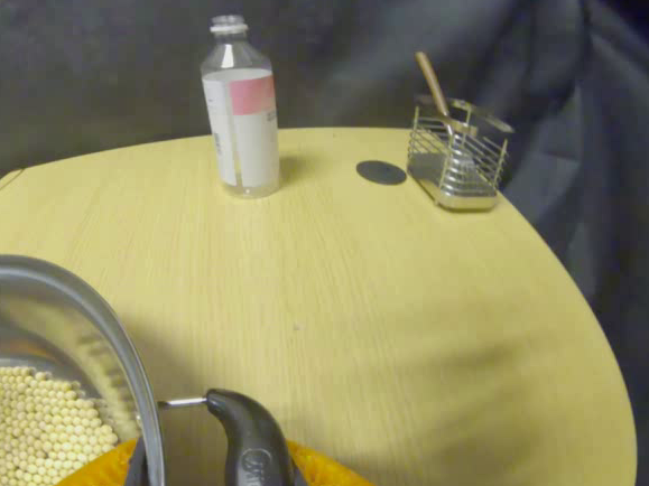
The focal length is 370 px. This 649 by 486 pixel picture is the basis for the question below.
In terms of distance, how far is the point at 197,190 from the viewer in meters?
0.343

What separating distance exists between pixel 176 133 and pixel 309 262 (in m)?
0.318

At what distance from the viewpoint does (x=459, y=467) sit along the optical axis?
154 mm

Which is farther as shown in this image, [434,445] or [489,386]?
[489,386]

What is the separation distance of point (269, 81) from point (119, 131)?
27.3 centimetres

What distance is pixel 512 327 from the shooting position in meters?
0.233

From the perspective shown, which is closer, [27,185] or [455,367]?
[455,367]

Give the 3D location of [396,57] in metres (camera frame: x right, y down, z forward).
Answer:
(0.119, -0.281, 0.419)

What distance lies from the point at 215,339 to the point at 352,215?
176mm

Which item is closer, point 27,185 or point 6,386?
point 6,386

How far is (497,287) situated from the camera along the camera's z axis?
0.866 ft

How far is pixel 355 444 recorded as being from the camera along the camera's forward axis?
0.162m

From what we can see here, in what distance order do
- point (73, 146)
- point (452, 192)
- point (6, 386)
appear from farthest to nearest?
point (73, 146) > point (452, 192) > point (6, 386)

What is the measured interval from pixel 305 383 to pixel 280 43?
0.424 m

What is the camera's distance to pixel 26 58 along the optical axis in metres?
0.294

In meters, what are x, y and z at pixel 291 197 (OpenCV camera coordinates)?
(-0.029, -0.049, 0.338)

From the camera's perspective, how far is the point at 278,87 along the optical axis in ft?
1.414

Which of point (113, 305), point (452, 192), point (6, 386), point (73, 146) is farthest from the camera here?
point (73, 146)

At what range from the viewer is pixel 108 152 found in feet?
1.396

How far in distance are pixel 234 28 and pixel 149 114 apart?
9.29 inches

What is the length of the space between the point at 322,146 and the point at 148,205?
0.227 m

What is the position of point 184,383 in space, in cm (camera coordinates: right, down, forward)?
(-7.7, 9.2, 17.9)

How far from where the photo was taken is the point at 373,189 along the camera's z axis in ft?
1.181
